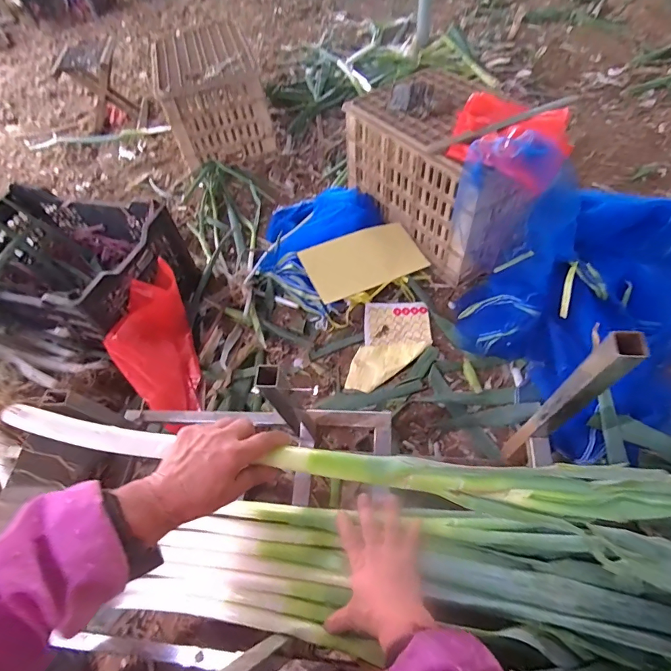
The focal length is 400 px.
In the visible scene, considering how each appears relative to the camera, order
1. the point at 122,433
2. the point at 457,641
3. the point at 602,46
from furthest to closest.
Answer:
1. the point at 602,46
2. the point at 122,433
3. the point at 457,641

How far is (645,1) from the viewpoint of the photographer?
189.0 cm

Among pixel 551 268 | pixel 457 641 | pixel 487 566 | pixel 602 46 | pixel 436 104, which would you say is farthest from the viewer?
pixel 602 46

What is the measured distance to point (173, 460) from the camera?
1.299ft

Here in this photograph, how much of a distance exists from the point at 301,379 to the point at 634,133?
56.44 inches

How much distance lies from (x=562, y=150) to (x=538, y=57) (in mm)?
1233

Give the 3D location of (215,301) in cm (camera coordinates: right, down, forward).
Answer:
(-32.7, -9.3, 108.8)

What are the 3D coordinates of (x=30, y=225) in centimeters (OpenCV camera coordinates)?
(-79.4, -28.6, 104.4)

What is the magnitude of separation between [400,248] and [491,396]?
45.3 cm

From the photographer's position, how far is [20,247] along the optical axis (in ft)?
3.434

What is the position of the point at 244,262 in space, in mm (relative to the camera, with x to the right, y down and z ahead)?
(-256, -204, 1128)

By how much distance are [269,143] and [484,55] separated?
1018mm

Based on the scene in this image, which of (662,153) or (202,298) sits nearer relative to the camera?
(202,298)

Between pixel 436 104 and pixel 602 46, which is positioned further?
pixel 602 46

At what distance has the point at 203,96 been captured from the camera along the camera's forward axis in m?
1.241

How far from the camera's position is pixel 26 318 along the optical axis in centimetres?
85.8

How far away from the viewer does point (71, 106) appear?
5.961 feet

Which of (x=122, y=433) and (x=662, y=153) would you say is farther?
(x=662, y=153)

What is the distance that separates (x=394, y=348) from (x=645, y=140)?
122.1cm

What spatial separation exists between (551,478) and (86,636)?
0.649m

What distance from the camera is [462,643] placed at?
35.4cm

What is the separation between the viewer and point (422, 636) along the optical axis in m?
0.356

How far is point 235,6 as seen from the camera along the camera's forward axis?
7.296ft
